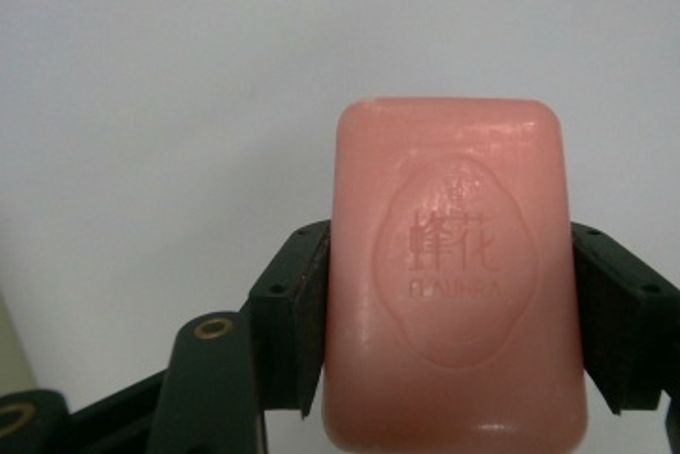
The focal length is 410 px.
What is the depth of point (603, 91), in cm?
19.4
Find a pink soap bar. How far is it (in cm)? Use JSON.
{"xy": [454, 369], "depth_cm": 7.6}
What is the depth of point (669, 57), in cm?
20.3
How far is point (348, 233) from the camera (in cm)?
8.2
